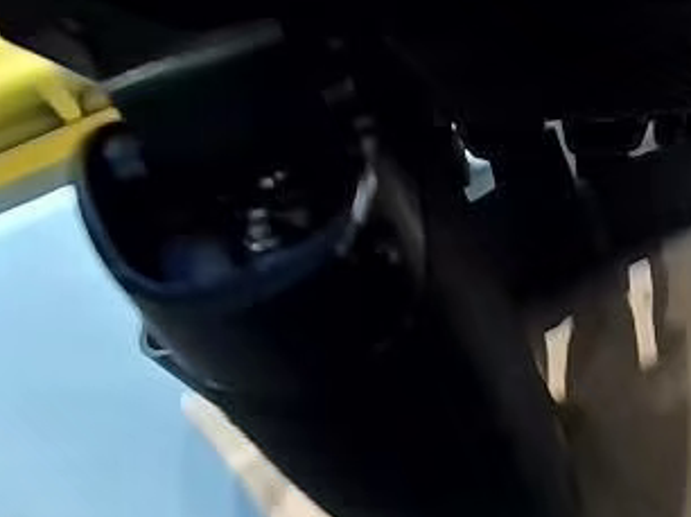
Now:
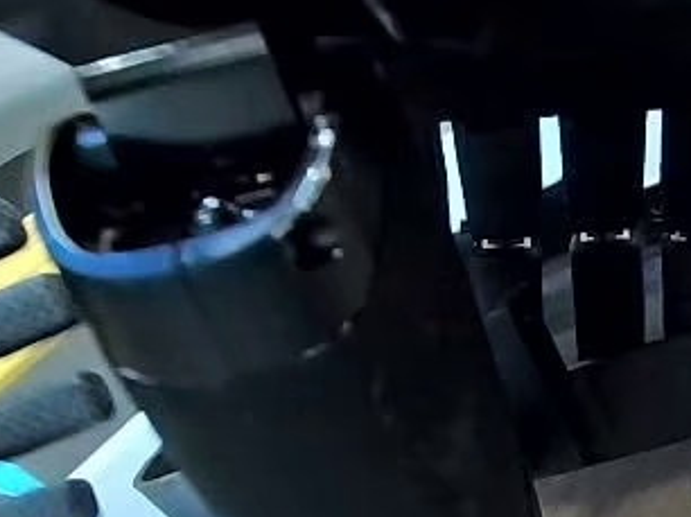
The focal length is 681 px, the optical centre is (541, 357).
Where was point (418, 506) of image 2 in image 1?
on the gripper
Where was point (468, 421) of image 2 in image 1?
on the gripper
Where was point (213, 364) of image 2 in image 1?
on the gripper
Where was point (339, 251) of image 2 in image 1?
on the gripper
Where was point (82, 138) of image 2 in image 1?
on the gripper
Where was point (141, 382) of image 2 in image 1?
on the gripper
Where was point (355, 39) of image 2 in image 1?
on the gripper
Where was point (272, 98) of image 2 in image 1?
on the gripper
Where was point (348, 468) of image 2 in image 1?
on the gripper
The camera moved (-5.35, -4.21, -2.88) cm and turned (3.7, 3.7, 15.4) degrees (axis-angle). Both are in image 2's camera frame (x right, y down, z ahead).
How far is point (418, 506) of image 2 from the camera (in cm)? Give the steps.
Same point in image 1: it moves with the camera, so can't triangulate
Depth ≈ 6.9 cm
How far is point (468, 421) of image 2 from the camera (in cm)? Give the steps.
Same point in image 1: it moves with the camera, so can't triangulate
Depth ≈ 7.0 cm
